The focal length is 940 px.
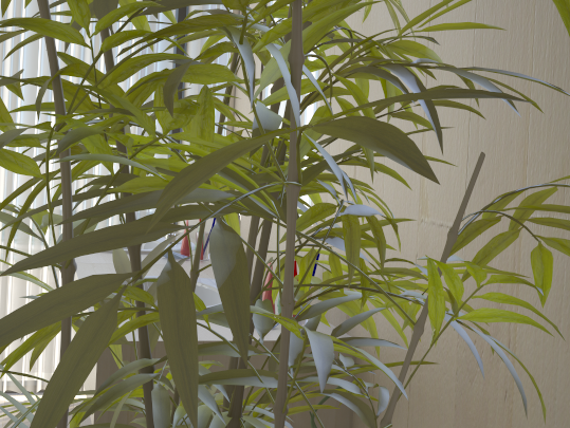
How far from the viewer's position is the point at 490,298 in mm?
608

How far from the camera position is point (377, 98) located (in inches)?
75.0

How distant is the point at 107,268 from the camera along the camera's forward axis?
2896 mm

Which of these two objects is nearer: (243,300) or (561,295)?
(243,300)

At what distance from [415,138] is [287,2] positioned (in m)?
1.19

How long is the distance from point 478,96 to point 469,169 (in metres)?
1.09

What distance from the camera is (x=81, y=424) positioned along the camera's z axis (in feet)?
12.9

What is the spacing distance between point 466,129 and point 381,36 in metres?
0.46

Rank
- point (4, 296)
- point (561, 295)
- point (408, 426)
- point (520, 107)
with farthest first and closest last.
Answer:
point (4, 296), point (408, 426), point (520, 107), point (561, 295)

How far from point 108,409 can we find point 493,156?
2.49ft

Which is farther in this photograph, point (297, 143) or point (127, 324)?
point (127, 324)

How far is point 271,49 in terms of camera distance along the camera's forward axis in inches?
23.2

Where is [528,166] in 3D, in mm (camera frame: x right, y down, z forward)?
(342, -67, 1308)

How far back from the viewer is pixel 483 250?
80 centimetres

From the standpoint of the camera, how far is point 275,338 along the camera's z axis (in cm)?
195

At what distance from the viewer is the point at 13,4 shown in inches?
163

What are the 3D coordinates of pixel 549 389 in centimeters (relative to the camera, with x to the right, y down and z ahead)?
(35, 23, 124)

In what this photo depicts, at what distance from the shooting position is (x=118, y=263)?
1.03m

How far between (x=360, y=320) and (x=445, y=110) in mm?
779

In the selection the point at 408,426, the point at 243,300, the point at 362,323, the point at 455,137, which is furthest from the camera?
the point at 408,426

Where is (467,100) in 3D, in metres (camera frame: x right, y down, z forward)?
(0.30, -0.18, 1.50)

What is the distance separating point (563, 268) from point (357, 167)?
0.83m

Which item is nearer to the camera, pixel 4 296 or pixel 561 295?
pixel 561 295
